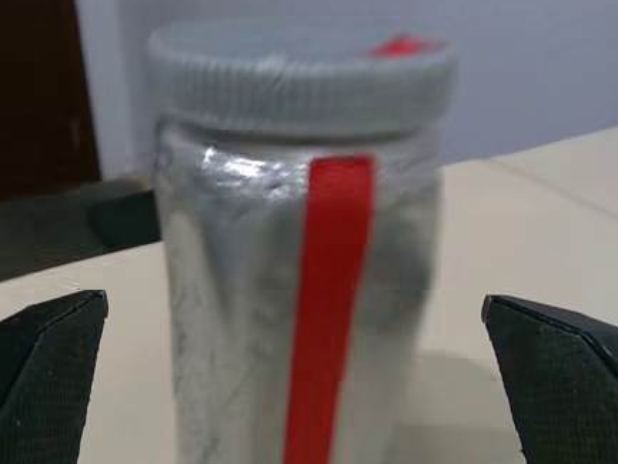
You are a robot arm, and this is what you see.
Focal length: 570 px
Find the depth of the surface at column 9, row 330. I need it in mm.
=> About 73 millimetres.
what depth is the surface at column 247, row 137 at
I need it in mm.
=> About 87 millimetres.
Estimate the distance between the camera and the surface at column 39, row 397. I need it in mm.
=> About 67 millimetres.
